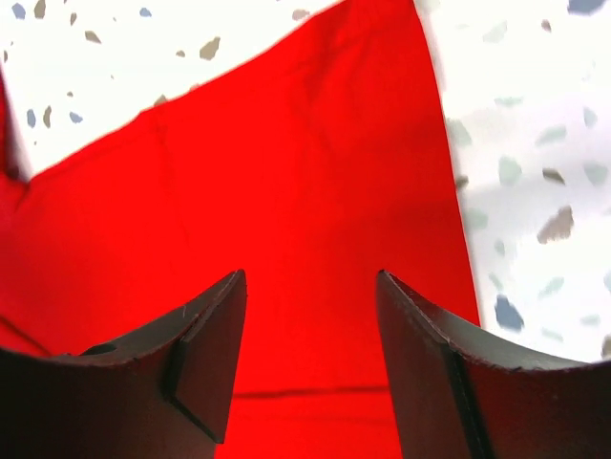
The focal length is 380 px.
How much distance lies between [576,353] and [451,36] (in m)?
0.18

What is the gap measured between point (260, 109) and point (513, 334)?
0.649 ft

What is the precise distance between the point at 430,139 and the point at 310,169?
71 millimetres

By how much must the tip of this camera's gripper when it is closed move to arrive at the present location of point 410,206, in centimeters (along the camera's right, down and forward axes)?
(5.6, -3.4, 6.1)

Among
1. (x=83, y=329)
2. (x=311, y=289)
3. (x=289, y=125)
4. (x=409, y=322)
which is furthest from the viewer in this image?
(x=83, y=329)

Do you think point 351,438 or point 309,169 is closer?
point 309,169

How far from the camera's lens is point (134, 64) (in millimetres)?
261

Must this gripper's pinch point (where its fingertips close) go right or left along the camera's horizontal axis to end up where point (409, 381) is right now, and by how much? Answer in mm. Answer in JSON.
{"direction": "right", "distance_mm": 27}

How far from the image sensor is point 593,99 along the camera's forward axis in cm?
16.8

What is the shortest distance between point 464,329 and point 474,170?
13.0 cm

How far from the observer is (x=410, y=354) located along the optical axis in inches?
3.83

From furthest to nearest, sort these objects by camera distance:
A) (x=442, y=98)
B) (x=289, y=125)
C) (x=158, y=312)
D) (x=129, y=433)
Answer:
(x=158, y=312), (x=289, y=125), (x=442, y=98), (x=129, y=433)

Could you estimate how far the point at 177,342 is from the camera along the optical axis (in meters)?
0.08

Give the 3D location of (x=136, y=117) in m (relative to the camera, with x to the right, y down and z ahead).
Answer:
(-0.128, -0.086, 0.271)

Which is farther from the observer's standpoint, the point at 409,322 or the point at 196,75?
the point at 196,75

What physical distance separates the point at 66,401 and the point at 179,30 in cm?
25.3

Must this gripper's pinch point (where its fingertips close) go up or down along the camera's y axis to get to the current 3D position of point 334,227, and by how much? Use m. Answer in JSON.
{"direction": "up", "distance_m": 0.023}

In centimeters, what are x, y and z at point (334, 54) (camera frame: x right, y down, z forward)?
(1.2, -9.9, 20.5)

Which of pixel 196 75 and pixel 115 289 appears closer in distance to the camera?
pixel 196 75

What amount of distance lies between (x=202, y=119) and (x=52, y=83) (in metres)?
0.15

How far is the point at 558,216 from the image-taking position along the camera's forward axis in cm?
18.5

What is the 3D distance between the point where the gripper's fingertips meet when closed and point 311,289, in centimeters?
10.3

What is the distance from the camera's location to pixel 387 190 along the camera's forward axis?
0.21 metres

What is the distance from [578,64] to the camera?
0.547 ft

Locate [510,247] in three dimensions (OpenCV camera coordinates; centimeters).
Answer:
(10.5, 0.6, 19.8)

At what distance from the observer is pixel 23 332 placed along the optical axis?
412mm

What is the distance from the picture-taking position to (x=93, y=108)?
0.29 meters
